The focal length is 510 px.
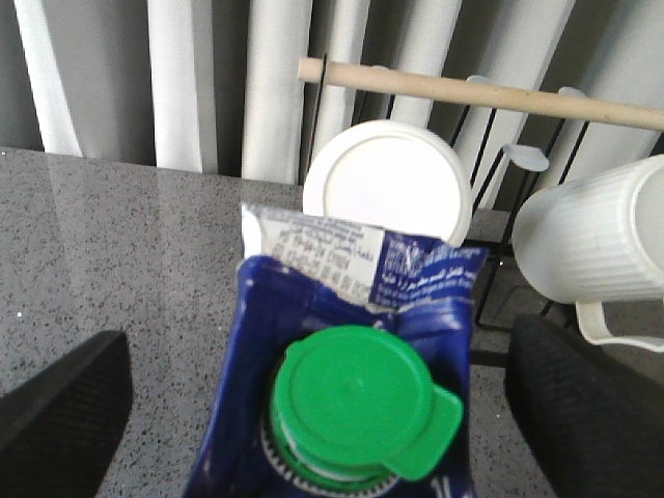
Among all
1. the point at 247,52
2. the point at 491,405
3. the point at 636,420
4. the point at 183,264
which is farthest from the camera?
the point at 247,52

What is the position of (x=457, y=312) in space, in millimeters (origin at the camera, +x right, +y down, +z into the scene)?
(28, 20, 116)

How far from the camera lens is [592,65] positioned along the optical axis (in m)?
0.455

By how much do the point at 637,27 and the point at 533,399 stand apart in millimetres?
433

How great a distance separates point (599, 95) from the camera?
0.454 meters

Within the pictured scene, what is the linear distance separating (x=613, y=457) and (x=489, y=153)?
43.0cm

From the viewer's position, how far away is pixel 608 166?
0.480 metres

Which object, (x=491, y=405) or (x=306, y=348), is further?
(x=491, y=405)

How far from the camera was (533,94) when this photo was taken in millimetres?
302

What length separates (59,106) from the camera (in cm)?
45.8

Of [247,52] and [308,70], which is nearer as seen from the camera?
[308,70]

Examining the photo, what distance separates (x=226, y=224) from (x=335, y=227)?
0.325 m

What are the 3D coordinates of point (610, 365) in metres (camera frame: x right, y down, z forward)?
(0.043, 0.021, 0.079)

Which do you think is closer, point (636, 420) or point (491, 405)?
point (636, 420)

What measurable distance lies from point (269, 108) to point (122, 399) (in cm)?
38.4

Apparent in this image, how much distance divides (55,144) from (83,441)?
18.96 inches

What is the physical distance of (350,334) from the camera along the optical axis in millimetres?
108

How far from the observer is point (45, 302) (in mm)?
351

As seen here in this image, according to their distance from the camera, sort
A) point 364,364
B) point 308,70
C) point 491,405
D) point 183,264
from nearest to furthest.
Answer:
point 364,364, point 308,70, point 491,405, point 183,264

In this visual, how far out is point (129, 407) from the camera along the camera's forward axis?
0.304 ft

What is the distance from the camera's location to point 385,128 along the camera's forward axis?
0.847 ft

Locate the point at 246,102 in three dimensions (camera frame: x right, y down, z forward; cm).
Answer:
(-7.8, -11.2, 46.2)
